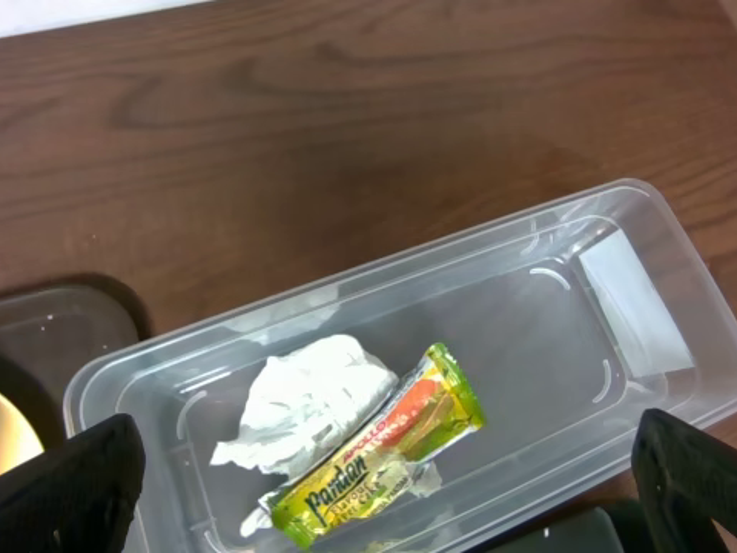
The camera sees the spot at (82, 509) at a depth of 8cm.
In this image, the depth of the spot at (707, 381) is roughly 27cm.
The distance from the camera to the spot at (436, 257) is 28cm.
In this image, the depth of the spot at (148, 203) is roughly 35cm.
Seen from the camera, the spot at (525, 306) lies at a depth of 35cm.
Of the two, the spot at (714, 126) and the spot at (185, 424), the one nearest the camera is the spot at (185, 424).
